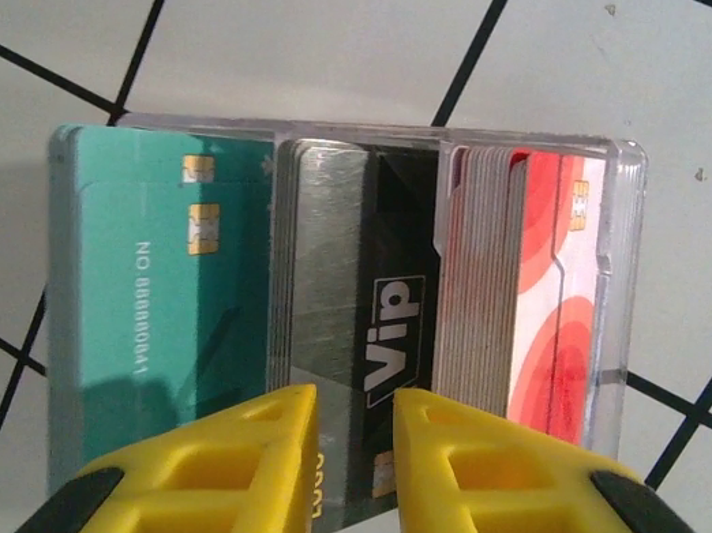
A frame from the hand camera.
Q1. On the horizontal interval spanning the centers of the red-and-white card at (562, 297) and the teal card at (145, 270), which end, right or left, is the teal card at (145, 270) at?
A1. left

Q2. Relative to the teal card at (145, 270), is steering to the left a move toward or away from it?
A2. toward

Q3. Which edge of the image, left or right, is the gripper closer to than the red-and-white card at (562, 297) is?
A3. left

